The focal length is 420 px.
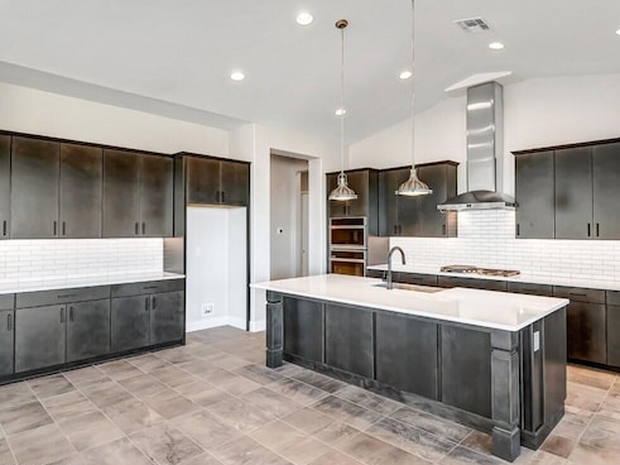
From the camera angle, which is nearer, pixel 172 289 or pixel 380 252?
pixel 172 289

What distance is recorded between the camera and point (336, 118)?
21.2 feet

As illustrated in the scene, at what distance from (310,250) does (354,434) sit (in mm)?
4288

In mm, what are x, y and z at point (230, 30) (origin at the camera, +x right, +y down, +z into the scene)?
(-733, -1886, 3962)

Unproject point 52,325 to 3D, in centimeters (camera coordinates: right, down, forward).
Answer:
(-266, 96, 461)

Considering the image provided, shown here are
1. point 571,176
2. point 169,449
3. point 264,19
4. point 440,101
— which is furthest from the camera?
point 440,101

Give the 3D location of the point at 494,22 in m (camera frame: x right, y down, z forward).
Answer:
(1.70, -1.94, 3.70)

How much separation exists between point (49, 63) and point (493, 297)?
4662mm

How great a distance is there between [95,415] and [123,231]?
2343 millimetres

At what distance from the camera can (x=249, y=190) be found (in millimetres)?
6289

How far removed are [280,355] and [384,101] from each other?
3.82m

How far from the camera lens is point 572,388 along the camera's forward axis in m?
3.83

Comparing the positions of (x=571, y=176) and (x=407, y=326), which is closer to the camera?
(x=407, y=326)

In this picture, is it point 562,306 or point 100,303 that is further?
point 100,303

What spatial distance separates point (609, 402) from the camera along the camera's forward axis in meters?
3.48

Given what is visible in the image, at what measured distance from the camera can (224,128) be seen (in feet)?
21.5

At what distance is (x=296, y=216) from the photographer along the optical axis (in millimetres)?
8390

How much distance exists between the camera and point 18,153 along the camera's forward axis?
4.60 m

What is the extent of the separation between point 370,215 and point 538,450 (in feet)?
14.0

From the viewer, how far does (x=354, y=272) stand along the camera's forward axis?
682 cm

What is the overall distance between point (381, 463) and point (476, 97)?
15.5 ft

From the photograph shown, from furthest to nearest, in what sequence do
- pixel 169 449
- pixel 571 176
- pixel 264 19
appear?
1. pixel 571 176
2. pixel 264 19
3. pixel 169 449

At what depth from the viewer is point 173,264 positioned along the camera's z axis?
19.0ft
